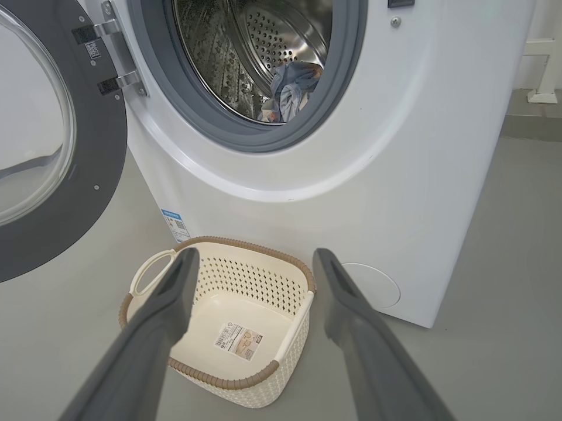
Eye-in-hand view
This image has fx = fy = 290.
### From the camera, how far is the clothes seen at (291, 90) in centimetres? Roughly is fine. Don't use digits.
fifty centimetres

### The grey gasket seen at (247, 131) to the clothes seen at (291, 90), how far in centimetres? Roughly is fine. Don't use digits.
twelve centimetres

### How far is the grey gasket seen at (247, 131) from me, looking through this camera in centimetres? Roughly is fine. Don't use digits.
forty-four centimetres

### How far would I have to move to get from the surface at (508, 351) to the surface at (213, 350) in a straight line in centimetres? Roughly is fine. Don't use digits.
forty-five centimetres

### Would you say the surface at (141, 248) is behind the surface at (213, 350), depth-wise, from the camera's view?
yes

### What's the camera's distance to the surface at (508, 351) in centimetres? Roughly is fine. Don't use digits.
forty-five centimetres

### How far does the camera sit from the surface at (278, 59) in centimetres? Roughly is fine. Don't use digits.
sixty-three centimetres

